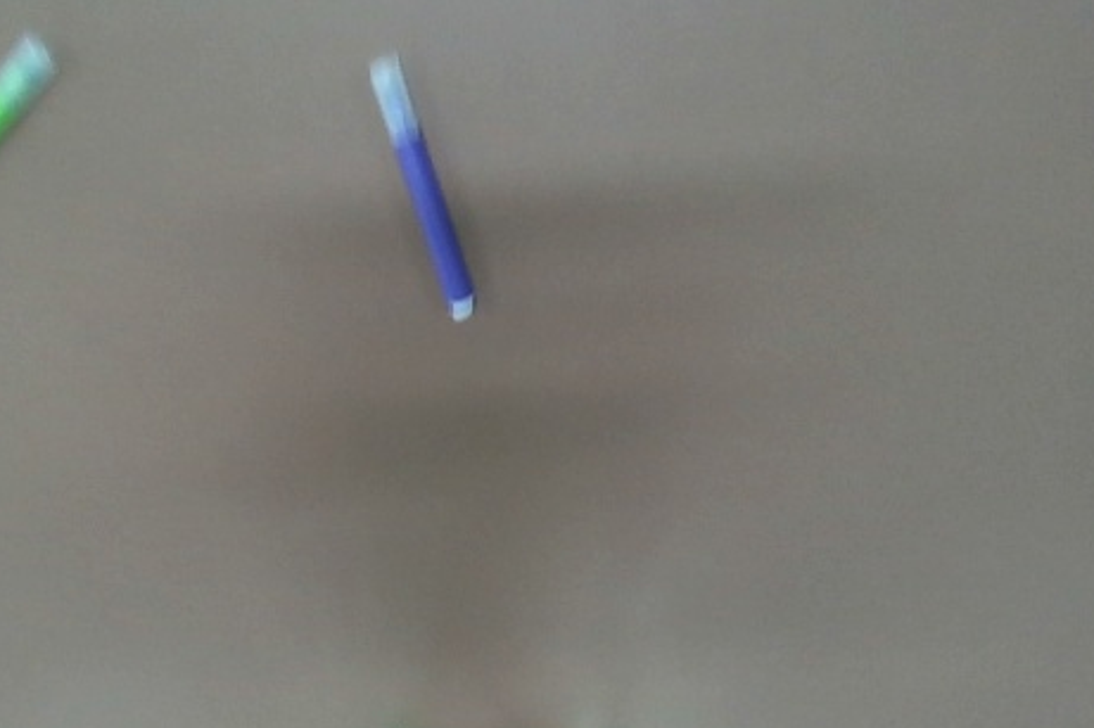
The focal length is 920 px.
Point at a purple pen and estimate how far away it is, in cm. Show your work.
Pixel: (416, 167)
Edge pixels: (380, 58), (466, 319)
Span in pixels = √((466 − 380)² + (319 − 58)²) = 275 px
Actual span ≈ 13.9 cm
Depth = focal length × actual span ÷ span in pixels = 920 × 13.9 ÷ 275 = 46.5 cm
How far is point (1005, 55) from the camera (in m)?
0.427
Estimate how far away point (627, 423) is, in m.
0.538
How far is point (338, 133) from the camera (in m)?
0.473
